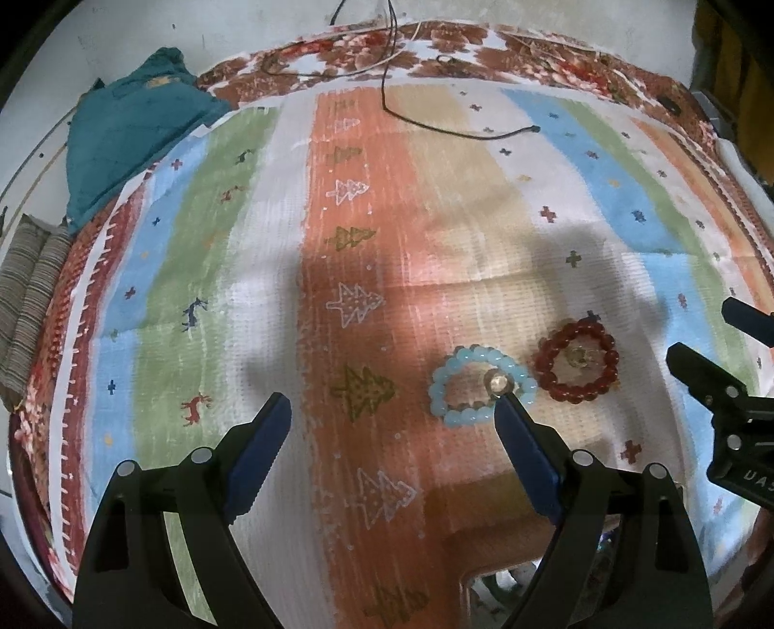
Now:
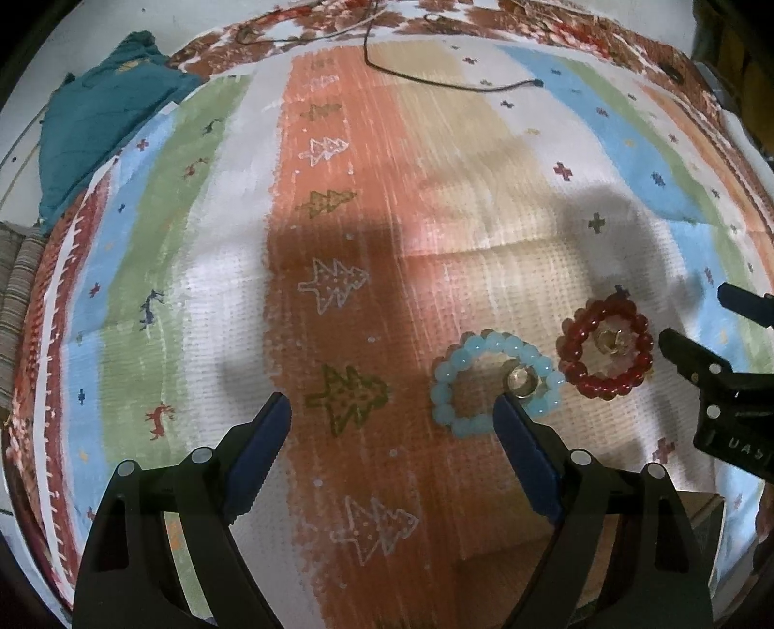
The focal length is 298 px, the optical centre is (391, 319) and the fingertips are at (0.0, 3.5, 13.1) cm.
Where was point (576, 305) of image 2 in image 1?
[551, 327]
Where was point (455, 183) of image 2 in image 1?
[455, 226]
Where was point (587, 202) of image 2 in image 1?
[566, 240]
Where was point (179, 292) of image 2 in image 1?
[222, 301]
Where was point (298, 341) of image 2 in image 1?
[325, 347]
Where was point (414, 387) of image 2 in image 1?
[415, 386]
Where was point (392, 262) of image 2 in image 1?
[401, 289]
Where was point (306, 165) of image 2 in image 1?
[333, 204]
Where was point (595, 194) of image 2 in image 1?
[575, 233]
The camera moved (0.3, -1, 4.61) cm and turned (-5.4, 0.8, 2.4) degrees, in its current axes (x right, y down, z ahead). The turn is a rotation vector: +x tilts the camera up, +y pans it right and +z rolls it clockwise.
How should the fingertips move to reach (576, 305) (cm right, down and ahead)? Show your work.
Same point in image 1: (551, 327)
Lens distortion: too large to triangulate
Estimated depth ≈ 16.1 cm
Right of the camera ≈ 11.6 cm
Down from the camera ≈ -0.9 cm
Offset = (right, down, depth) - fingertips = (11.6, -0.9, 16.1) - (0.0, 3.5, 13.1) = (11.6, -4.4, 3.0) cm
If I closed now, would that point be between the fingertips? no
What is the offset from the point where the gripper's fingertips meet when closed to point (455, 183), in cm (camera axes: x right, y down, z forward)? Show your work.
Same point in image 1: (455, 226)
Lens distortion: small
With the camera's turn undone = (455, 226) rotated by (5.4, -0.8, -2.4) degrees = (448, 192)
Shift in y = 192 - 183 = 9 px, too small to triangulate
Estimated depth ≈ 19.3 cm
Right of the camera ≈ 4.5 cm
Down from the camera ≈ -9.6 cm
Offset = (right, down, depth) - fingertips = (4.5, -9.6, 19.3) - (0.0, 3.5, 13.1) = (4.5, -13.1, 6.2) cm
If I closed now, would that point be between the fingertips? no
